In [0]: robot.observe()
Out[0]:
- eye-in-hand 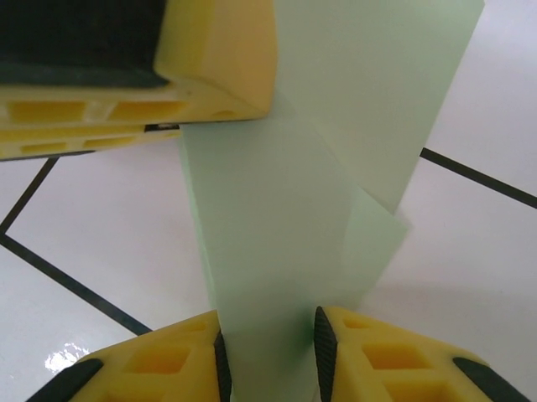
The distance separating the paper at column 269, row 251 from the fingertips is 0.025 m.
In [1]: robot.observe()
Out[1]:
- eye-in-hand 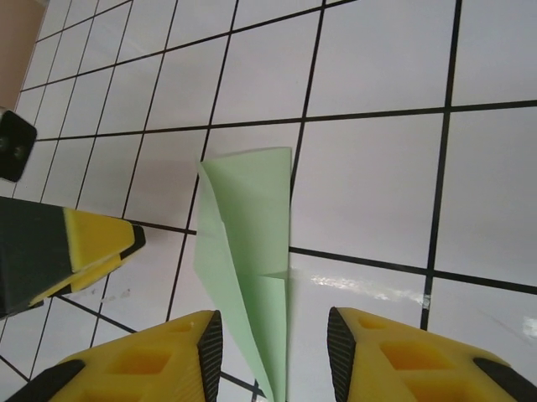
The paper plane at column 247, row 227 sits 0.171 m from the gripper's fingertips.
